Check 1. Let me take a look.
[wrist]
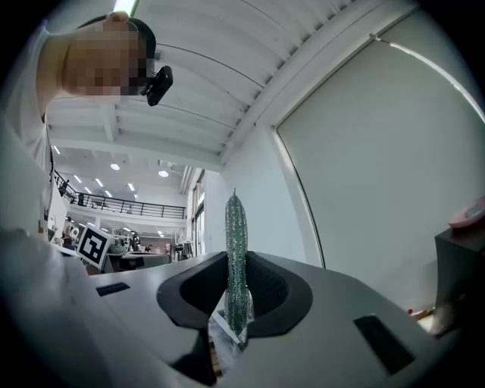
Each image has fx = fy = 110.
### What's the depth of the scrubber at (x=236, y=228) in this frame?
0.3 ft

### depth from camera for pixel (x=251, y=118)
4.6 ft

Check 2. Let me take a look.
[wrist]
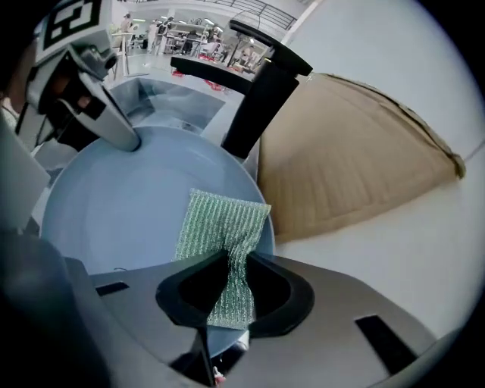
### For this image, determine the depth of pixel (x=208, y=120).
1.1 ft

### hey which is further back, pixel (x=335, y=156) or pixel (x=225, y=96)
pixel (x=225, y=96)

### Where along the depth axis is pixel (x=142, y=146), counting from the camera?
0.4 ft

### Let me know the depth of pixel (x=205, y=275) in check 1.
0.2 ft

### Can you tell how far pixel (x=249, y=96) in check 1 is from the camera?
4.1 ft

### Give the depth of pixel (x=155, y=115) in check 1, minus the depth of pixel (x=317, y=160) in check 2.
3.5 ft

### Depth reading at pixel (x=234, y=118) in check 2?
0.5 ft

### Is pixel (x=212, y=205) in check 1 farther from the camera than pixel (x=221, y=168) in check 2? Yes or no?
yes

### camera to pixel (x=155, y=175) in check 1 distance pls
16.3 ft

